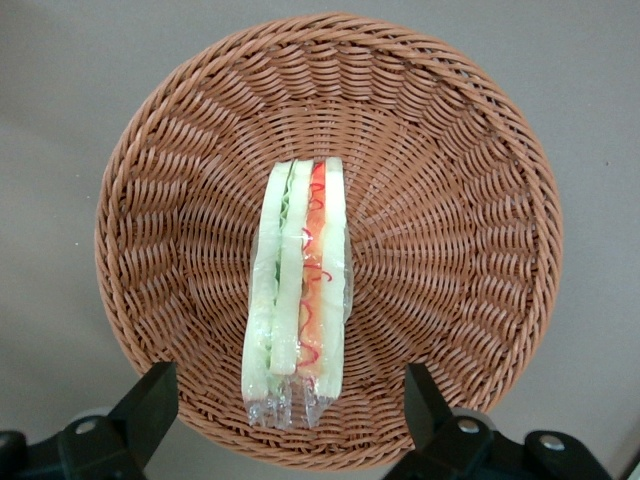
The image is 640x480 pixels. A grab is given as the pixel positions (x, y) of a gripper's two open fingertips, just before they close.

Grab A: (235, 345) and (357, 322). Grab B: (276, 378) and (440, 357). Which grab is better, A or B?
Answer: A

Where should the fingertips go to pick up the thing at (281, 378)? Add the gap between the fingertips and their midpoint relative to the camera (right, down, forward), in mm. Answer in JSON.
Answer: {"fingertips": [[236, 331], [357, 334]], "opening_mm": 63, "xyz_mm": [-14, 46, 202]}

